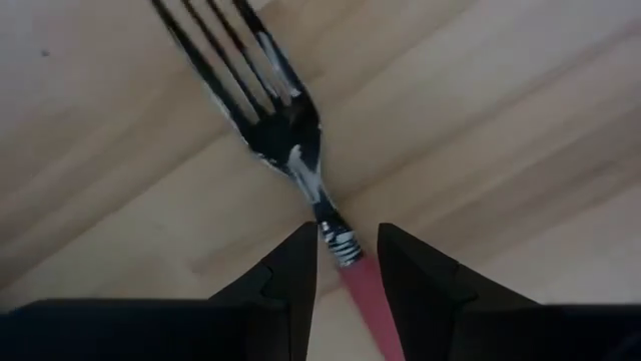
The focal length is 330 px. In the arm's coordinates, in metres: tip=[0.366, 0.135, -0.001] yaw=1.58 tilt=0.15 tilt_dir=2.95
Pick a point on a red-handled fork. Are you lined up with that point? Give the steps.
Red-handled fork: pixel (311, 191)
Going straight down, the gripper lands at: (351, 235)
Offset right in the image ≈ -0.014 m
Offset up in the image ≈ 0.016 m
Image right, in the arm's axes = (cos(yaw), sin(yaw)) = (cos(1.58), sin(1.58)) = (-0.009, 1.000)
Image up, in the arm's axes = (-sin(yaw), cos(yaw)) = (-1.000, -0.009)
Move = offset right × image right + offset up × image up = -0.014 × (-0.009, 1.000) + 0.016 × (-1.000, -0.009) = (-0.016, -0.014) m
New position = tip + move = (0.366, 0.135) + (-0.016, -0.014) = (0.350, 0.121) m
Distance to move = √((-0.016)² + (-0.014)²) = 0.021 m
Lined up (within 0.02 m)? 0.021 ≥ 0.02, so no
